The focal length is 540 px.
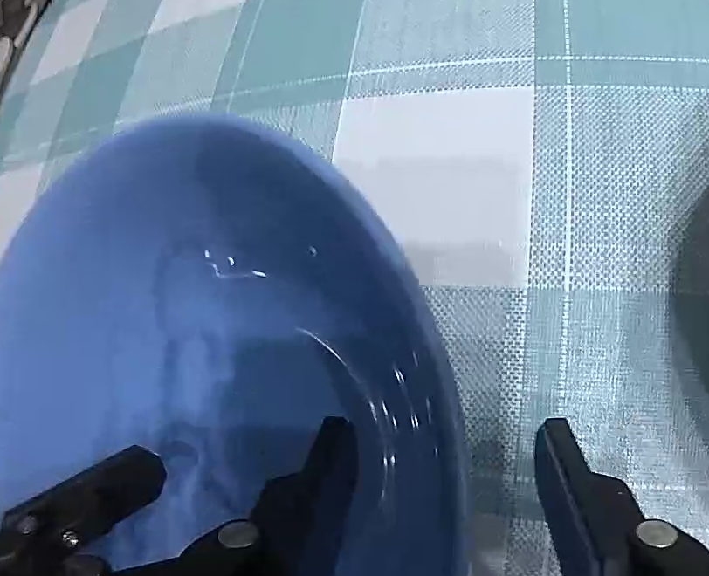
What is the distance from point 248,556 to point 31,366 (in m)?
0.134

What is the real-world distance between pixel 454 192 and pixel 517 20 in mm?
81

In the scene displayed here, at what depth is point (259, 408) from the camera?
0.600 feet

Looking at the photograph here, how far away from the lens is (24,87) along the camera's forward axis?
36.8 centimetres

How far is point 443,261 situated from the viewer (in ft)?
0.601

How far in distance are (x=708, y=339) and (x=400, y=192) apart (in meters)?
0.120

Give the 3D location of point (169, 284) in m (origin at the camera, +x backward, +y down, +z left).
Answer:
(-0.176, -0.001, 0.064)

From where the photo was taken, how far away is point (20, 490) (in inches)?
5.97

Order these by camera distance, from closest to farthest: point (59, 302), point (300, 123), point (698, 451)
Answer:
point (698, 451), point (59, 302), point (300, 123)

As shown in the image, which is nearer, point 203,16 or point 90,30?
point 203,16

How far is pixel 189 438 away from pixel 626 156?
0.617ft

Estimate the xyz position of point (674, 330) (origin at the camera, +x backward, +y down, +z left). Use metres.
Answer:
(-0.146, 0.013, -0.099)

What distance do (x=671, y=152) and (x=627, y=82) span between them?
0.033m

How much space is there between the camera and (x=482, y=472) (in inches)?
6.37

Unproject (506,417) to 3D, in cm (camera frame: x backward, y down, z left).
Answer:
(-16.3, 4.2, -4.8)

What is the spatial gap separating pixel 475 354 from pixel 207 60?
0.208 meters

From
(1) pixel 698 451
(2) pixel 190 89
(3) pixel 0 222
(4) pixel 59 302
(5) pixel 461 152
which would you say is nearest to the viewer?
(1) pixel 698 451

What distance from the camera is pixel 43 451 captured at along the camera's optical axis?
0.537ft

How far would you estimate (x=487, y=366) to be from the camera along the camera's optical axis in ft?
0.555

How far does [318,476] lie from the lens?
96 mm

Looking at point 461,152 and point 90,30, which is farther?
point 90,30

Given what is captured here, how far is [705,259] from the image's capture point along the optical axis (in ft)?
0.478

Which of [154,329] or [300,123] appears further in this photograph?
[300,123]
